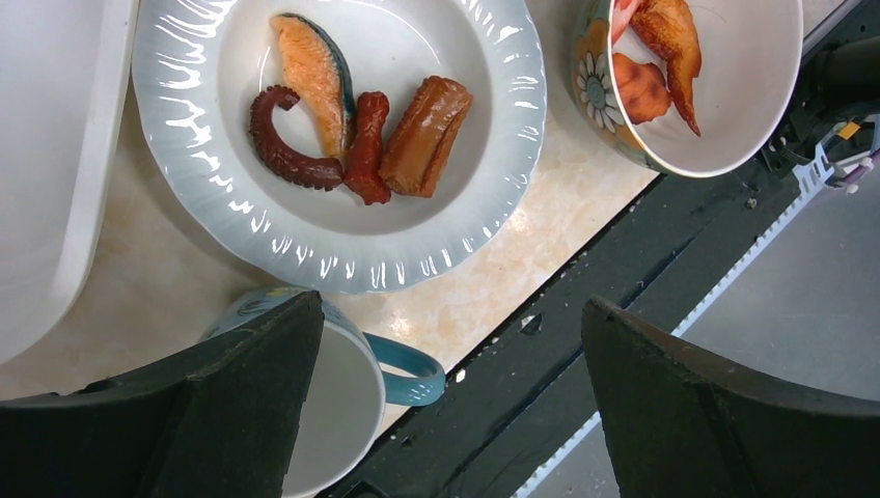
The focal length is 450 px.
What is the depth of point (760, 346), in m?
0.427
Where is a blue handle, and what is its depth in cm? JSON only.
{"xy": [411, 391], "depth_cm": 21.4}
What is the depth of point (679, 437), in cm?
8.6
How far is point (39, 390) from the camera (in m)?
0.236
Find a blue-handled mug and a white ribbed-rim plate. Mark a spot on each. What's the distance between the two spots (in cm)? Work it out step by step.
Blue-handled mug: at (353, 389), depth: about 19.6 cm
White ribbed-rim plate: at (334, 244), depth: about 24.3 cm
Gap across the image: about 6.7 cm
Depth gap = 24.3 - 19.6 = 4.7 cm
Straight-line distance = sqrt(gap across the image^2 + depth gap^2) = sqrt(6.7^2 + 4.7^2) = 8.2 cm
